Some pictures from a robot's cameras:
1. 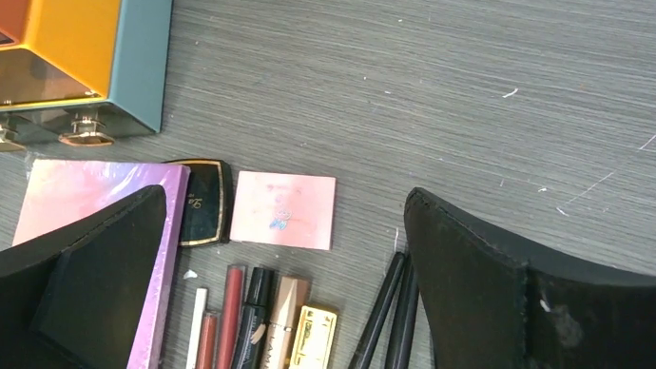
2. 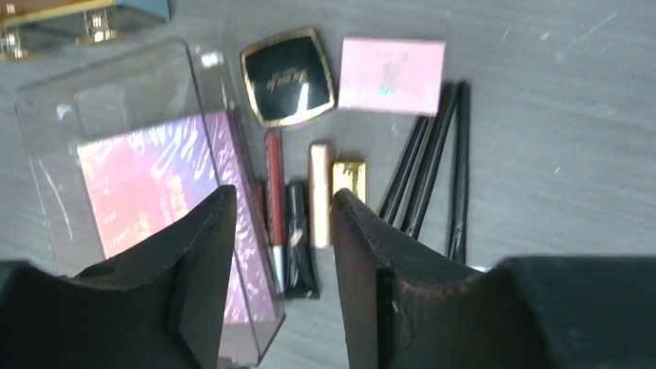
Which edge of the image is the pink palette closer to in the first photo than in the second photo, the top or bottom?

bottom

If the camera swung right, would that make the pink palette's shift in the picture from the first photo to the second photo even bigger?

no

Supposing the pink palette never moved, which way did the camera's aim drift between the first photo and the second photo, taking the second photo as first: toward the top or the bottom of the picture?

the top

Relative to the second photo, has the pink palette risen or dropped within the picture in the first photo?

dropped

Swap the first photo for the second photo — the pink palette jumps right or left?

right

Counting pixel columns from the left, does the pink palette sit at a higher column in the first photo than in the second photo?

no

